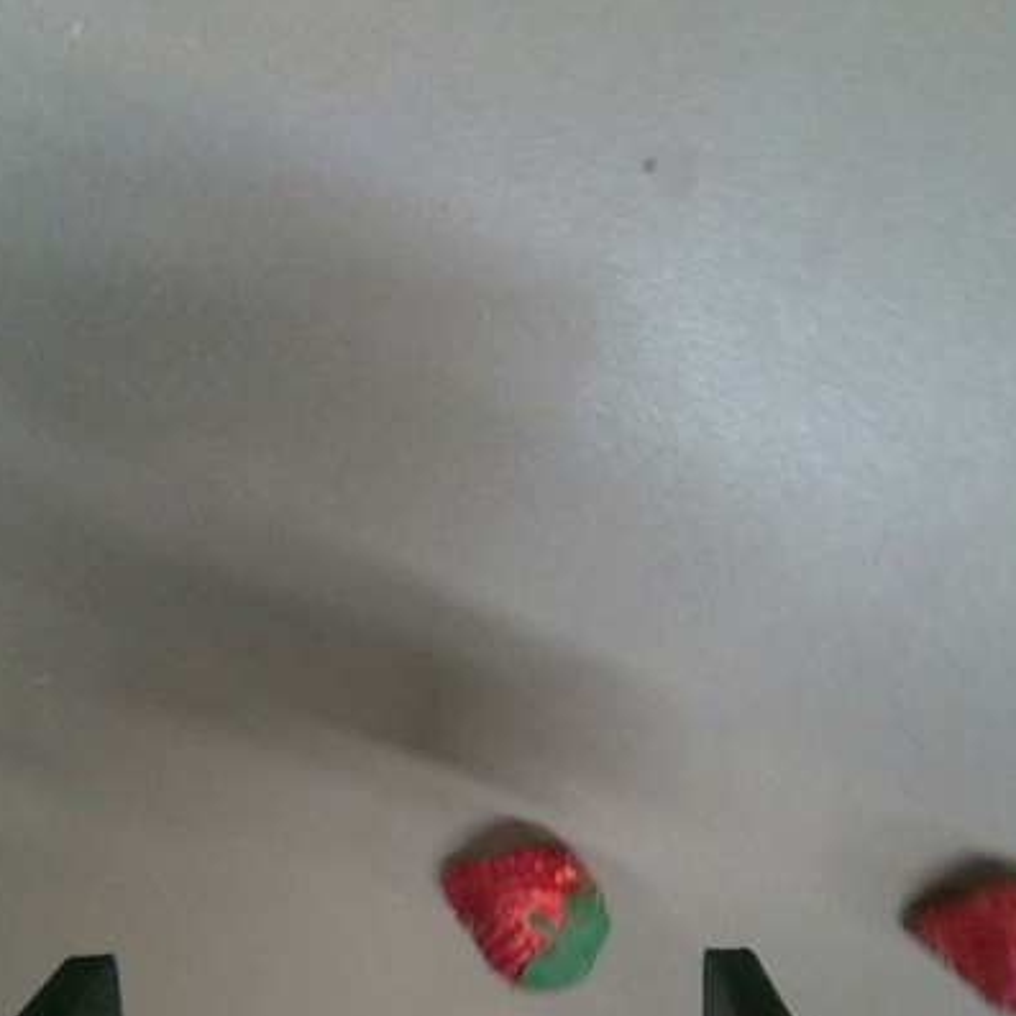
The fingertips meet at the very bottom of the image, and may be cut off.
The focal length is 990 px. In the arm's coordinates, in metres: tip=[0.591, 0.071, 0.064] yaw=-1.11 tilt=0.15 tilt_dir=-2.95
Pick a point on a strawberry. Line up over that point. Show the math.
Strawberry: at (533, 912)
Where the gripper would land: (441, 794)
Offset right in the image ≈ 0.021 m
Offset up in the image ≈ -0.021 m
Image right, in the arm's axes = (cos(yaw), sin(yaw)) = (cos(-1.11), sin(-1.11)) = (0.445, -0.896)
Image up, in the arm's axes = (-sin(yaw), cos(yaw)) = (0.896, 0.445)
Move = offset right × image right + offset up × image up = 0.021 × (0.445, -0.896) + (-0.021) × (0.896, 0.445) = (-0.009, -0.028) m
Target = tip + move = (0.591, 0.071) + (-0.009, -0.028) = (0.582, 0.043) m
Distance to move = √((-0.009)² + (-0.028)²) = 0.029 m
Already lined up (within 0.02 m)? 0.029 ≥ 0.02, so no
